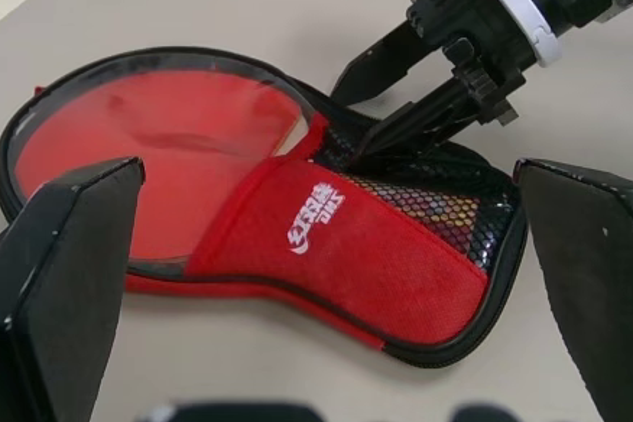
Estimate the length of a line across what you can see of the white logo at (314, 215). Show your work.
Actual size ~ 3.5 cm
Edge pixels: (292, 250), (332, 187)
Size in pixels = sqrt((332 - 292)**2 + (250 - 187)**2) = 75 px
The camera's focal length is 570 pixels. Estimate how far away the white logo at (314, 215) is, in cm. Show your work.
Distance = focal length * actual size / size in pixels = 570 * 3.5 / 75 = 26.6 cm
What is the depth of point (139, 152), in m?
0.332
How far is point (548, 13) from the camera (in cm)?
25.9
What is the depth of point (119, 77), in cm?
38.9
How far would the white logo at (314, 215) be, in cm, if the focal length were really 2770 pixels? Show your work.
Distance = focal length * actual size / size in pixels = 2770 * 3.5 / 75 = 129.3 cm
